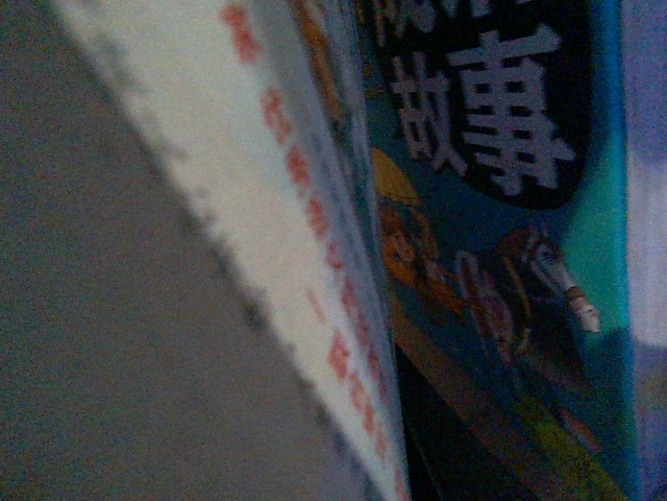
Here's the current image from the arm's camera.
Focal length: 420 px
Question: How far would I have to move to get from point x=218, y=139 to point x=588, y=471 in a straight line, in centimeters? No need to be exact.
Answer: That's roughly 15 cm.

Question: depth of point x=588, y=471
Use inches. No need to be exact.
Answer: The camera is 5 in from point x=588, y=471.

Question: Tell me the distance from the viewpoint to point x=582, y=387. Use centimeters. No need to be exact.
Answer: I'd estimate 11 cm.

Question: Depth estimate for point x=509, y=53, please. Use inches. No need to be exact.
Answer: Roughly 3 in.

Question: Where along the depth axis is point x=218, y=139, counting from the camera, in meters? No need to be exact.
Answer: It's roughly 0.04 m from the lens.

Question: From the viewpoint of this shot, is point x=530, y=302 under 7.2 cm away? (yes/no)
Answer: No

